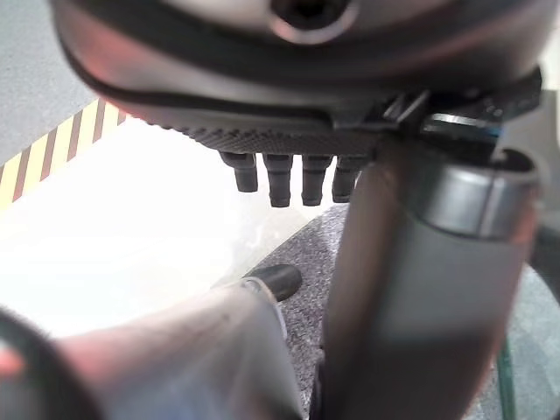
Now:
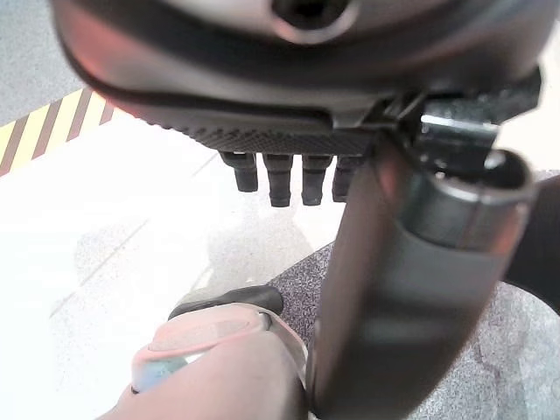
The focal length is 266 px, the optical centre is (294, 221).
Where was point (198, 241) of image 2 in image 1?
[171, 250]
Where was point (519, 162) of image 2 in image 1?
on the gripper
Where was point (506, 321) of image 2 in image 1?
hidden
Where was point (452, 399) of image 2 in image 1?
hidden
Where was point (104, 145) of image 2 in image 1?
[75, 179]
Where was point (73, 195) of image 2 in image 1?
[54, 228]
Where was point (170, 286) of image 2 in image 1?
[151, 295]
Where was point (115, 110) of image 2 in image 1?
[80, 146]
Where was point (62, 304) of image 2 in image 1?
[57, 327]
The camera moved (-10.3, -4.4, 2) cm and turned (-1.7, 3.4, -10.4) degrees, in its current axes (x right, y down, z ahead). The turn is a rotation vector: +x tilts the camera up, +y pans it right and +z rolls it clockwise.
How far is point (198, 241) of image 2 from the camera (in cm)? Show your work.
Match in image 1: (171, 250)
Lens distortion: small
With the camera's turn undone = (171, 250) rotated by (1.7, -3.4, 10.4) degrees = (149, 218)
Shift in x = 149 - 198 = -49 px
Pixels from centre = 149 - 294 = -145 px
Depth = (focal length * move right - pixels from centre * move ahead) / shift = (266 * (-10.3) - (-145) * 2) / (-49) = (-2739.8 - (-290)) / (-49) = -2449.8 / (-49) = 50.0 cm
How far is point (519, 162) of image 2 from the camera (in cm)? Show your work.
Match in image 1: it moves with the camera, so can't triangulate
Depth by eye: about 5.4 cm
